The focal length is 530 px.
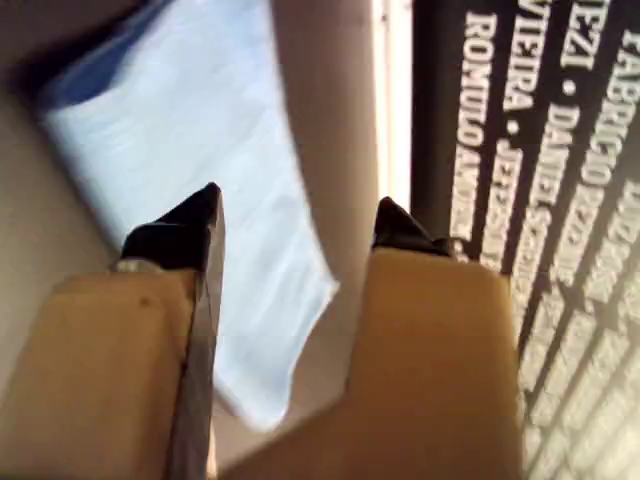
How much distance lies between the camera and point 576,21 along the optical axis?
0.443 metres

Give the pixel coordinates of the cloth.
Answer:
(181, 120)
